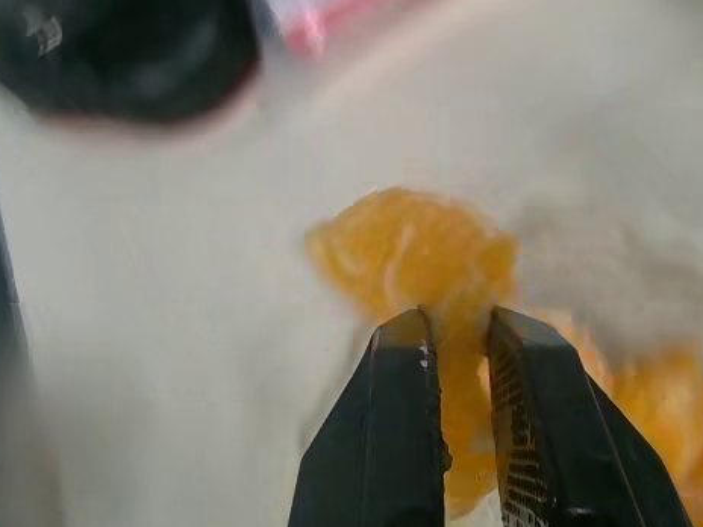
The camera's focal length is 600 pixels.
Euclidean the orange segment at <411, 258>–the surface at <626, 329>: 7.0 in
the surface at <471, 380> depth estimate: 3.7 in
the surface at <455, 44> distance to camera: 14.0 in
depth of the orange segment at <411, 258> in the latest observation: 4.3 in
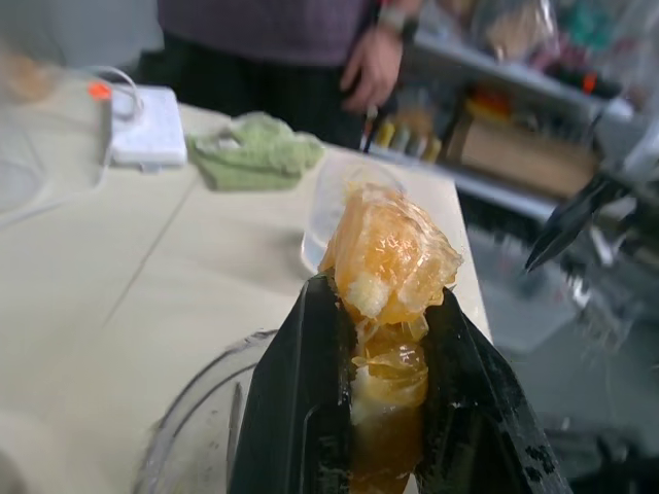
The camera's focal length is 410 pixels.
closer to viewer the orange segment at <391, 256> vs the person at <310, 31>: The orange segment
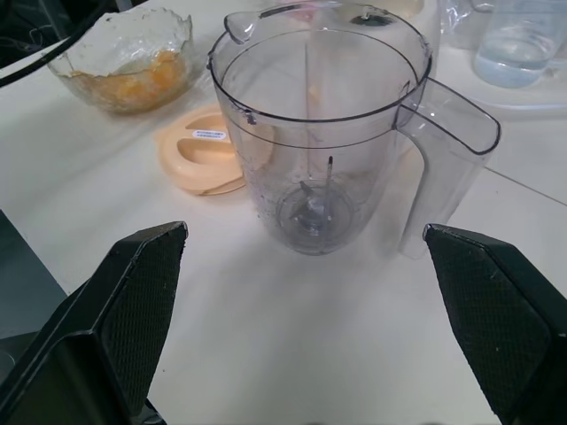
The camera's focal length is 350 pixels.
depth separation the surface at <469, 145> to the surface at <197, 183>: 7.8 in
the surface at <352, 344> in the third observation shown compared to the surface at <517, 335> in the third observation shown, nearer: The surface at <517, 335> in the third observation shown
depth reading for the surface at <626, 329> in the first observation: 9.7 in
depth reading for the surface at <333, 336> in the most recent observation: 11.0 in
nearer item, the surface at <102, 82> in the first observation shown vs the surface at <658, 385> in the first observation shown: The surface at <658, 385> in the first observation shown
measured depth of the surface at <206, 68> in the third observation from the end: 15.2 in
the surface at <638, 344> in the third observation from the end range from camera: 9.6 in
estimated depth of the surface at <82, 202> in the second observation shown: 18.1 in
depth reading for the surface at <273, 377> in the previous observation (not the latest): 2.4 in
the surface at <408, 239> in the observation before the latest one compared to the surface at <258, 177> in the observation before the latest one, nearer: The surface at <408, 239> in the observation before the latest one
